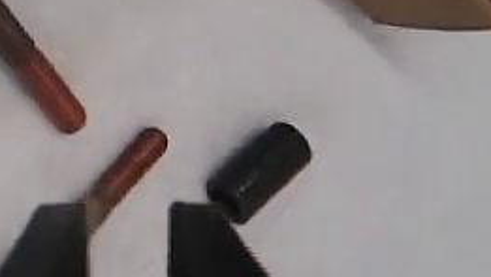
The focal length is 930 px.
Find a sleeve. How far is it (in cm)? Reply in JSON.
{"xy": [256, 170], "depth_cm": 28.1}
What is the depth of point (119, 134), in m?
0.268
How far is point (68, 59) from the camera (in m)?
0.257
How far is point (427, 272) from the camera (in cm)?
35.2
